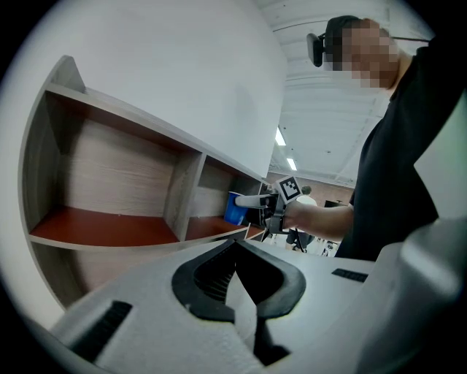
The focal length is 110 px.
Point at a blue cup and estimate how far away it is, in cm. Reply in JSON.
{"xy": [234, 216], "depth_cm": 27.2}
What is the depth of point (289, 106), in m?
1.654
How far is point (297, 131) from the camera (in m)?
2.314
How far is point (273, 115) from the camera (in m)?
0.741
